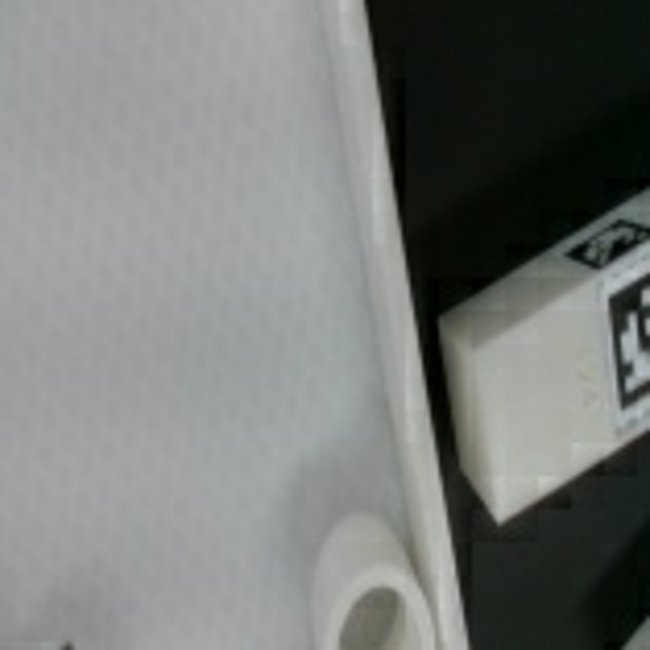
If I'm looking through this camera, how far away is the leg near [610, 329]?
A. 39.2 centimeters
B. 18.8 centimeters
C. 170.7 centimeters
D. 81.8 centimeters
B. 18.8 centimeters
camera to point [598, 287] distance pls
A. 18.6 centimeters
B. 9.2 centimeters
A. 18.6 centimeters
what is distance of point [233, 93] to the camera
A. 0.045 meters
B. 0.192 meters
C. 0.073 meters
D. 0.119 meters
B. 0.192 meters
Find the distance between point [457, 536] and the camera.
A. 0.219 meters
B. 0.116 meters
A. 0.219 meters
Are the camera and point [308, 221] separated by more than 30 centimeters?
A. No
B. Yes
A. No
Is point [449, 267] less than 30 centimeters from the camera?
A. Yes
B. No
A. Yes
